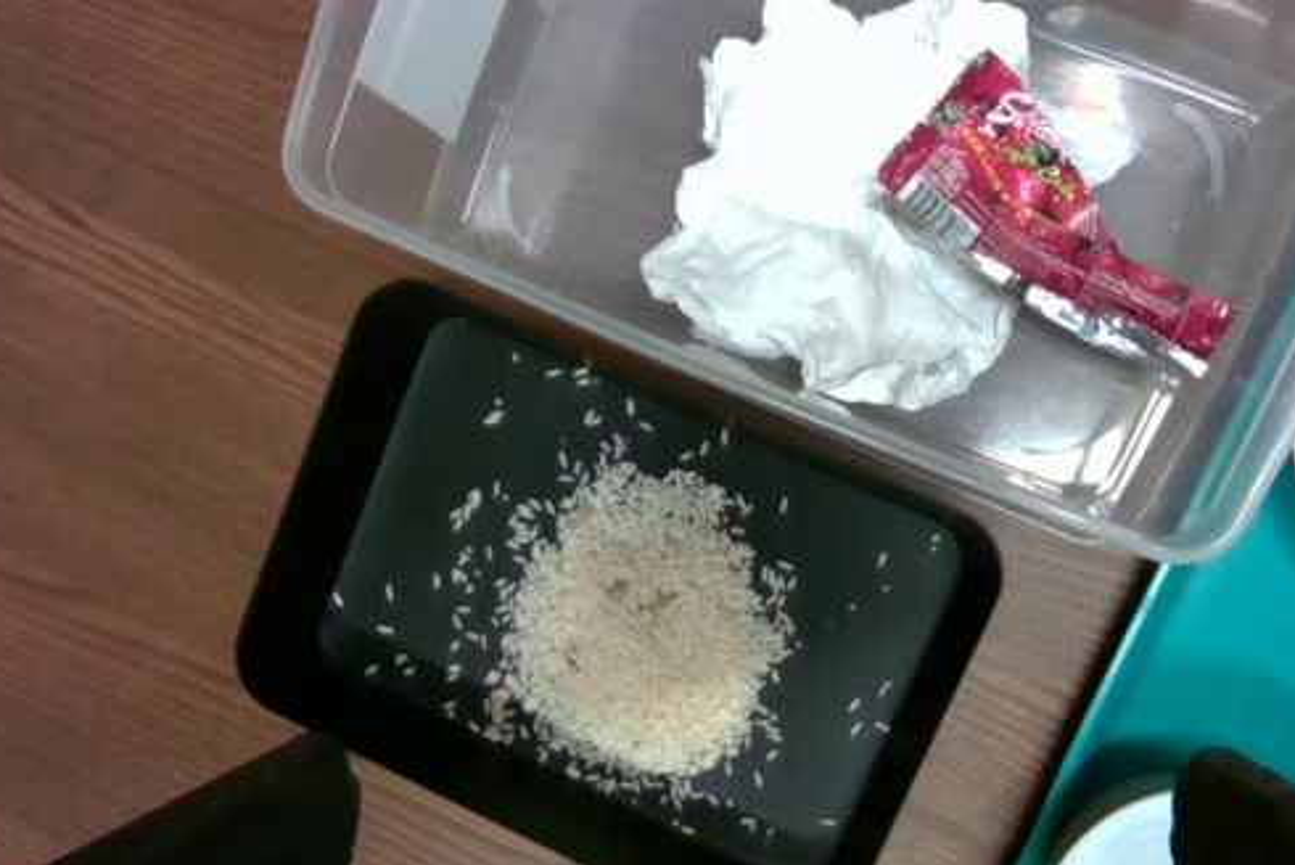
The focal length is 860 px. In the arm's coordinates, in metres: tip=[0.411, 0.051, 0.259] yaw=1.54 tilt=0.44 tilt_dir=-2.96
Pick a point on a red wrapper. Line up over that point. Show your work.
Red wrapper: at (981, 173)
Spot straight below the gripper: (829, 546)
Gap right in the image ≈ 0.055 m
Gap up in the image ≈ 0.141 m
Image right, in the arm's axes = (cos(yaw), sin(yaw)) = (cos(1.54), sin(1.54)) = (0.031, 1.000)
Image up, in the arm's axes = (-sin(yaw), cos(yaw)) = (-1.000, 0.031)
Move = gap right × image right + gap up × image up = 0.055 × (0.031, 1.000) + 0.141 × (-1.000, 0.031) = (-0.139, 0.059) m
New position = tip + move = (0.411, 0.051) + (-0.139, 0.059) = (0.272, 0.110) m
Length of the move = √((-0.139)² + 0.059²) = 0.151 m
Lined up to begin with (within 0.02 m)? 0.151 ≥ 0.02, so no
